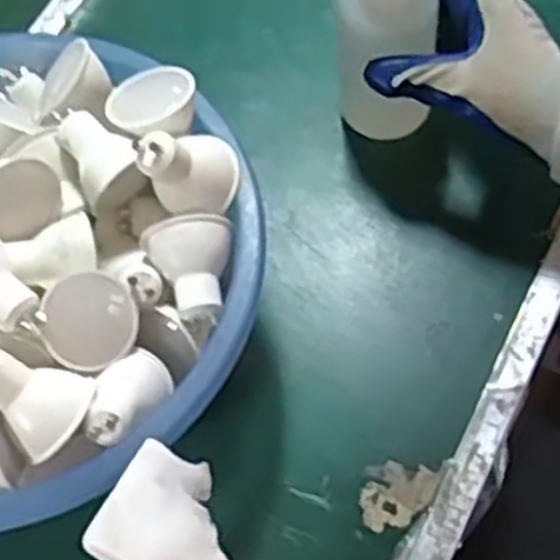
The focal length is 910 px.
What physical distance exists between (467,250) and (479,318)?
0.154 feet

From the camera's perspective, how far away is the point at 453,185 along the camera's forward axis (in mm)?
582

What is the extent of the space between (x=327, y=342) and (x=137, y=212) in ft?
0.450

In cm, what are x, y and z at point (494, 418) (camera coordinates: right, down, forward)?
(12.3, 7.9, 51.0)

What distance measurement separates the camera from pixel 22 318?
0.422 meters

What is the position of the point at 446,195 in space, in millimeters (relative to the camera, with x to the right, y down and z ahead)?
(108, -54, 580)

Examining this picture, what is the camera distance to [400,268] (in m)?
0.555

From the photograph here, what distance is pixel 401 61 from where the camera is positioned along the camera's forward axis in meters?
0.513

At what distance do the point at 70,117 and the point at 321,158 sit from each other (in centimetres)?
17.7

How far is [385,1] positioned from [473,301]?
18.2 cm

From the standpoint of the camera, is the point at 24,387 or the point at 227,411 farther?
the point at 227,411

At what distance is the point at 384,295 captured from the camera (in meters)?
0.549

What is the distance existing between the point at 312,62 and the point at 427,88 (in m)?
0.143

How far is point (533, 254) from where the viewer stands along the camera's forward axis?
1.815 ft

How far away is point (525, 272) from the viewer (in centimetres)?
55.0

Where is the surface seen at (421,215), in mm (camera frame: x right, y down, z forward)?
(92, -41, 580)

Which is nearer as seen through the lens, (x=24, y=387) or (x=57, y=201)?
(x=24, y=387)

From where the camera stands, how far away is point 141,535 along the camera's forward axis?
362mm

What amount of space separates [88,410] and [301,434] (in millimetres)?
138

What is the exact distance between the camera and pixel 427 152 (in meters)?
0.593
